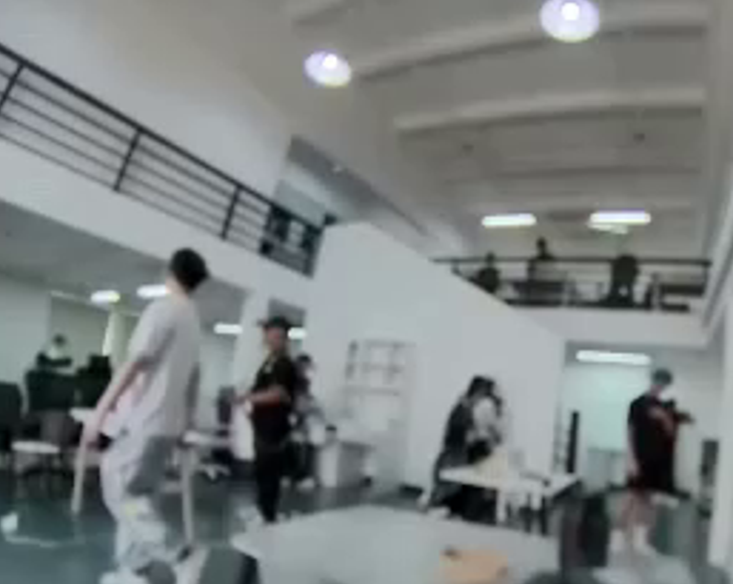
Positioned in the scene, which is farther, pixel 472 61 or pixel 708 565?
pixel 472 61

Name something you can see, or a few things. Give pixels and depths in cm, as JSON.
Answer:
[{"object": "table", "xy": [366, 559], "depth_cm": 96.8}]

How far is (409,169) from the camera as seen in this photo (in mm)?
8719

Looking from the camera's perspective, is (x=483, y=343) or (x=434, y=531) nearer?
(x=434, y=531)

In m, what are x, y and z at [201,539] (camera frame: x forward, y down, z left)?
(2.840, 1.618, 1.256)

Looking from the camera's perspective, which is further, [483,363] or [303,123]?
[303,123]

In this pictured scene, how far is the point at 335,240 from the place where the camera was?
6656 millimetres

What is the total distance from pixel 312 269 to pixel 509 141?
4.064 metres

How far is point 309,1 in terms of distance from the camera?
18.983 ft

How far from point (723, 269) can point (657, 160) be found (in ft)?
15.186

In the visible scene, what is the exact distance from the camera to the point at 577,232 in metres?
9.328

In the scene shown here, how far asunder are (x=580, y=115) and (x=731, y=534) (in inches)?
252.74

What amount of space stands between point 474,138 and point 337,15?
10.183ft

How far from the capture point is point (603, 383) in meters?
5.520

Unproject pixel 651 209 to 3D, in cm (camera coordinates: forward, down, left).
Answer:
(777.0, -202.2, -583.0)

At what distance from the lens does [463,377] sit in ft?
15.913

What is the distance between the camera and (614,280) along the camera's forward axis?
5600 millimetres

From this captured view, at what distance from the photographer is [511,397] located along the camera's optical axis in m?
4.487
